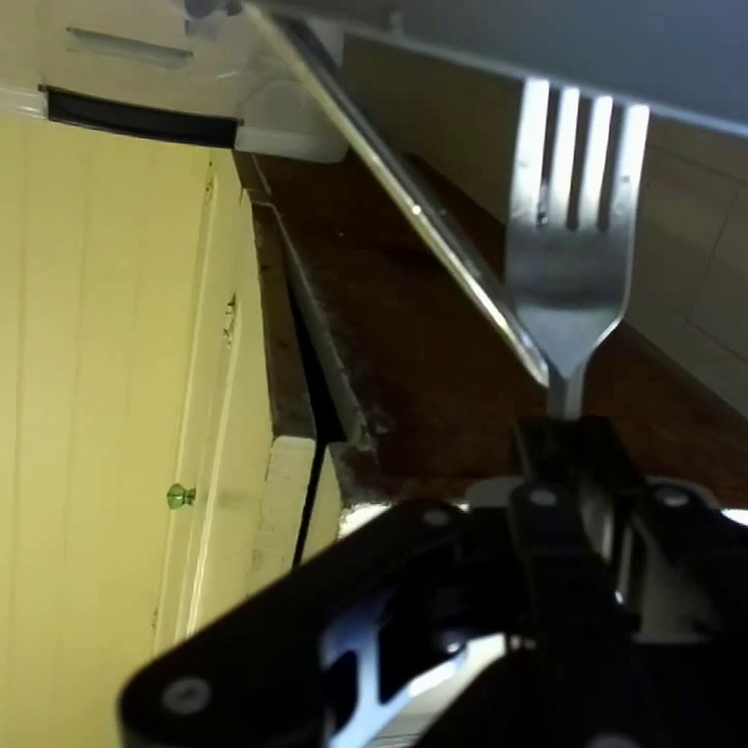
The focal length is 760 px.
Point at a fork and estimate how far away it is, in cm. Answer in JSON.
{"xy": [568, 230], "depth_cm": 15.8}
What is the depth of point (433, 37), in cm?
11.6
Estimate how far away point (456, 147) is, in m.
1.011
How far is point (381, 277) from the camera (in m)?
0.584
